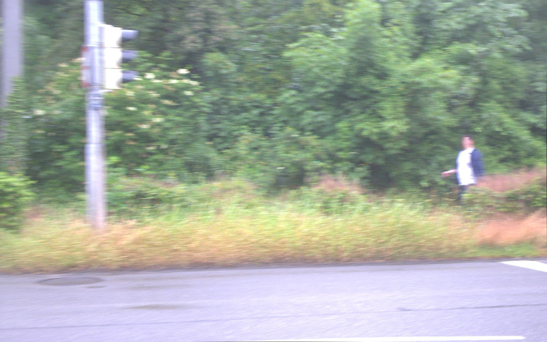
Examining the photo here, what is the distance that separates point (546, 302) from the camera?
9745 millimetres

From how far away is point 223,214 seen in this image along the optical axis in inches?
531

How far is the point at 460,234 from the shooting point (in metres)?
13.9

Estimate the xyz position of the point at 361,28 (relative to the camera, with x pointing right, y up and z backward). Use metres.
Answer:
(1.76, 2.69, -19.12)

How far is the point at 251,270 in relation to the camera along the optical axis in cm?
1276

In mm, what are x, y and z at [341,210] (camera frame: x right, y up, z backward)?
(992, -604, -13863)

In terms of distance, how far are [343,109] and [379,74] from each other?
1.35 meters

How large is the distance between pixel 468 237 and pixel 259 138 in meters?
7.52

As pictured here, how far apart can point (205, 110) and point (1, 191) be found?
1118 cm

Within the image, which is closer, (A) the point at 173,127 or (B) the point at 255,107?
(A) the point at 173,127

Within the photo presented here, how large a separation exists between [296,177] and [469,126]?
13.5 ft

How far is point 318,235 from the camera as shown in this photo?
1320 centimetres

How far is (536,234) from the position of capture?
14414 mm

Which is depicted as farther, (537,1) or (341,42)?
(537,1)

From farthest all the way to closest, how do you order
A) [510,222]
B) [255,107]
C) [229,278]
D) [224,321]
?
[255,107] → [510,222] → [229,278] → [224,321]

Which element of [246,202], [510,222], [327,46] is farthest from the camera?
[327,46]

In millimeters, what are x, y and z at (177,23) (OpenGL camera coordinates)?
(-2469, 3759, -25656)

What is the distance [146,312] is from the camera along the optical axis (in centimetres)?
909

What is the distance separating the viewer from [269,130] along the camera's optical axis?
23.0 meters

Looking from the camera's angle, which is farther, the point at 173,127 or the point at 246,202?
the point at 173,127

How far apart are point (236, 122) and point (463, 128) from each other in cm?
519

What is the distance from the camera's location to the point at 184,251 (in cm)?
1268

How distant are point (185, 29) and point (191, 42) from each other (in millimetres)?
953
